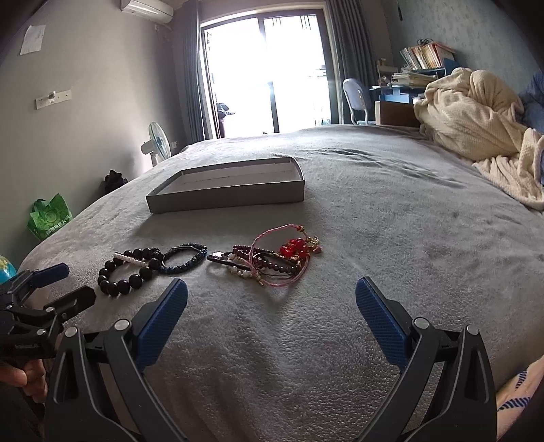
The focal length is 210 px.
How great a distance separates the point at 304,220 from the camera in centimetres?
28.8

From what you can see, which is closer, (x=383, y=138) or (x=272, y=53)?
(x=383, y=138)

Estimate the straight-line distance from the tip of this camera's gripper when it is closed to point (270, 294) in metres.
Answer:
0.056

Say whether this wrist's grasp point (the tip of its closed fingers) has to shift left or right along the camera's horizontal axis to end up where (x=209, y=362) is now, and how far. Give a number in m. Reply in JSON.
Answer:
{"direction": "left", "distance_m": 0.041}

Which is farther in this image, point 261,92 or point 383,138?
point 261,92

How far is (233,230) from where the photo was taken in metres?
0.283

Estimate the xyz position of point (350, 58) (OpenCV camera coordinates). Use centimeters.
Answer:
(93.9, -192.4, 174.1)

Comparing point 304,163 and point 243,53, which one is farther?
point 243,53

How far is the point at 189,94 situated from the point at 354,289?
2868 mm

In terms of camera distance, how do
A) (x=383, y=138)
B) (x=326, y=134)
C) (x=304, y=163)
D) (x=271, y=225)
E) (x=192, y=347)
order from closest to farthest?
(x=192, y=347) < (x=271, y=225) < (x=304, y=163) < (x=383, y=138) < (x=326, y=134)

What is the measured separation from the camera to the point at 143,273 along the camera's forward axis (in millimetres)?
179

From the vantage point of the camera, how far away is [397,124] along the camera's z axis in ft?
3.365

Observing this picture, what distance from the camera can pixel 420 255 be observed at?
0.622 ft

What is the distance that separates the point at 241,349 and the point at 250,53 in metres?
3.308

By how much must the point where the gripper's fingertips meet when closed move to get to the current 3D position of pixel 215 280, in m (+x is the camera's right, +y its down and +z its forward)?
(-0.051, 0.016, 0.054)

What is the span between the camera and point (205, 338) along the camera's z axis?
0.416 feet

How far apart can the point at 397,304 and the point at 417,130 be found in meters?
1.347

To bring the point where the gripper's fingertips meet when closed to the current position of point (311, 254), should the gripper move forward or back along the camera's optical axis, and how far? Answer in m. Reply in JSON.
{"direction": "forward", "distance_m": 0.093}

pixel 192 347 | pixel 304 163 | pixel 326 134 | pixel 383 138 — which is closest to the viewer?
pixel 192 347

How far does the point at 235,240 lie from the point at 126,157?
193.5 cm

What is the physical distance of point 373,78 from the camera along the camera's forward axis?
180.3 cm

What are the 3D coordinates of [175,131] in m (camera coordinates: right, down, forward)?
(-1.214, -1.183, 2.318)

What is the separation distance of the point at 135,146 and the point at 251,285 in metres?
2.132

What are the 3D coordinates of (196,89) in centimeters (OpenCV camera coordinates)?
(-92.8, -169.9, 215.9)

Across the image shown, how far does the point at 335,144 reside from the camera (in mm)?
752

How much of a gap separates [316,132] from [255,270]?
1041 millimetres

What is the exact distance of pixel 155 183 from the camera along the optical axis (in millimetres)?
569
